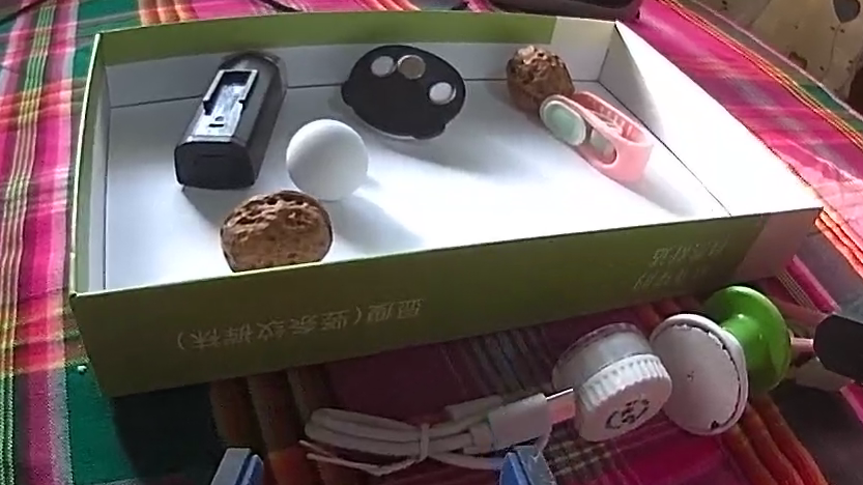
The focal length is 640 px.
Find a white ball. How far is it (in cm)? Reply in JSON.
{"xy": [327, 157], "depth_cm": 19.6}
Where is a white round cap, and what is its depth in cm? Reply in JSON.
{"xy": [615, 384], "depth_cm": 14.0}
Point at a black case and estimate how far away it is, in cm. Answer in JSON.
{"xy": [232, 120], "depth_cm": 19.8}
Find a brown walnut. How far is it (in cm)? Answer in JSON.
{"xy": [276, 229], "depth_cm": 16.2}
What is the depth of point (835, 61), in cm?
76.0
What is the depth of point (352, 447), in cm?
14.0
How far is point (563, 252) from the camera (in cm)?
15.7
